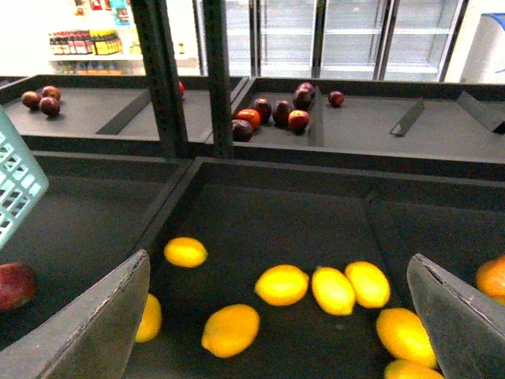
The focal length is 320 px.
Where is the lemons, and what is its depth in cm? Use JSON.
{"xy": [282, 285], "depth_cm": 51.5}
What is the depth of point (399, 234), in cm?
68.6
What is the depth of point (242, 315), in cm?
46.9
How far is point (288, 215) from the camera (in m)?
0.766
